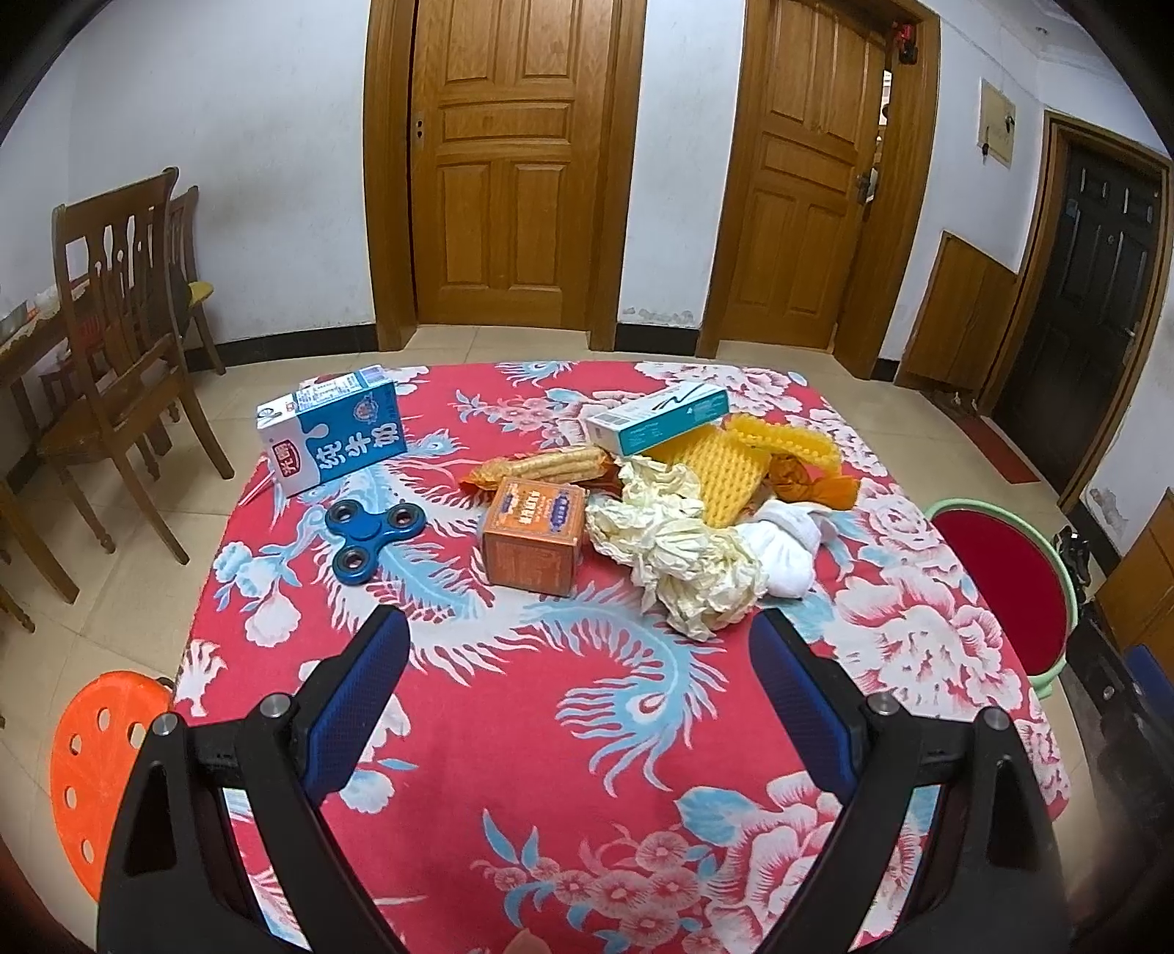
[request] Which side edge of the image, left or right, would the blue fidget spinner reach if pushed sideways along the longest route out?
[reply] right
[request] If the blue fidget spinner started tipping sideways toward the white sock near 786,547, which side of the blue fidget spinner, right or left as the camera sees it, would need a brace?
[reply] right
